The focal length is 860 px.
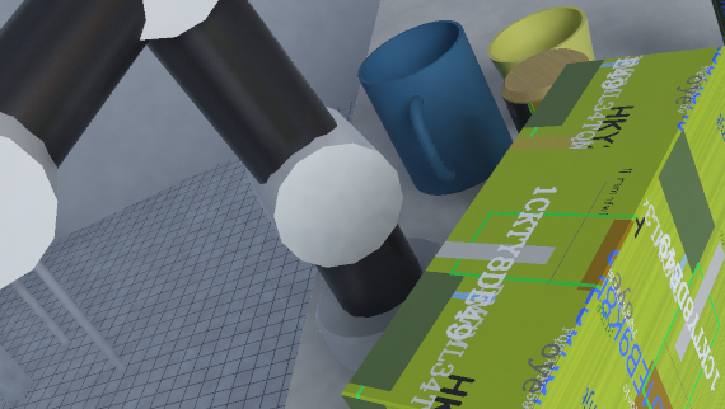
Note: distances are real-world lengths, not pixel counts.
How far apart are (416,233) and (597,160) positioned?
1.290ft

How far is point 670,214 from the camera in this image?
0.916 ft

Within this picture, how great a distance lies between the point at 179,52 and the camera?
457 millimetres

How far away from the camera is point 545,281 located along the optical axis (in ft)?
0.838

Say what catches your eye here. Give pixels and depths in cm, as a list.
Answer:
- box (606, 308): 24.7 cm
- mug (438, 104): 65.8 cm

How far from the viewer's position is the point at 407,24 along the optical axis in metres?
1.039

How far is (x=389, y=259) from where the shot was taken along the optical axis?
1.797 ft

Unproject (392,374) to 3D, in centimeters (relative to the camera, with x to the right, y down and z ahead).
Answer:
(0.9, 4.9, 25.3)

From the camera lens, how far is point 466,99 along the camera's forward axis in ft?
2.182

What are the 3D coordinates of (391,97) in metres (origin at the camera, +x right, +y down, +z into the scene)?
(0.022, -0.082, 0.660)

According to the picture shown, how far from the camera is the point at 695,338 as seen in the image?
0.294m

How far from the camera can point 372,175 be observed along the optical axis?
0.503 meters
